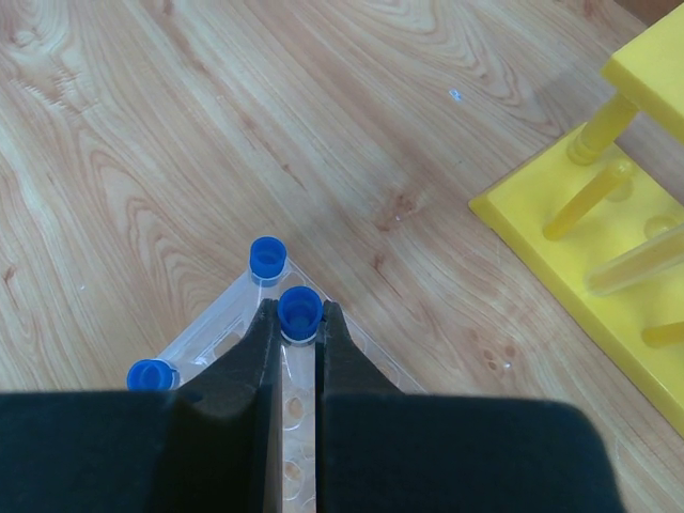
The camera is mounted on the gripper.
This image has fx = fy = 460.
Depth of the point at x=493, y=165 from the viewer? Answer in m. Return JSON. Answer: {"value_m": 0.256}
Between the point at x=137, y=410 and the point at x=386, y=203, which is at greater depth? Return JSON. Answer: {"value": "point at x=386, y=203"}
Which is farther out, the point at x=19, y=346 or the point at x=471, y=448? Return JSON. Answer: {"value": "point at x=19, y=346"}
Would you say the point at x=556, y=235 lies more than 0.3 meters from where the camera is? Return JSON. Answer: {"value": false}
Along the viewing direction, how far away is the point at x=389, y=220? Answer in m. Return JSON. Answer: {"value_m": 0.250}
